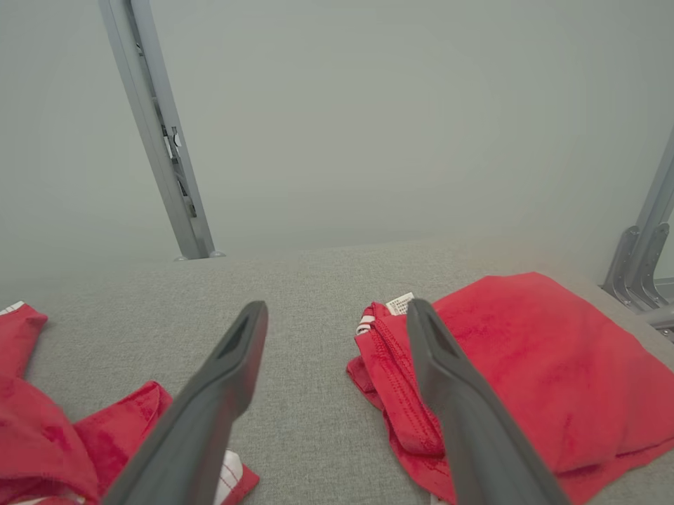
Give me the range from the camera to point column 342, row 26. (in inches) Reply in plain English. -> Somewhere near 23.5 inches.
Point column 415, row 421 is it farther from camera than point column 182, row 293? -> no
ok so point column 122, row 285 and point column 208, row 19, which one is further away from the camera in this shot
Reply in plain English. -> Point column 208, row 19 sits farther back.
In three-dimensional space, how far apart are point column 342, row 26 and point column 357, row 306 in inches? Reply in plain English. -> Around 19.6 inches.
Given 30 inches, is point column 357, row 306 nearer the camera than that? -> yes
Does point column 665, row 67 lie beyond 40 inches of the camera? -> no
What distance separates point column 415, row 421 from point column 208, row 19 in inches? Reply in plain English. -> 26.1 inches or so.
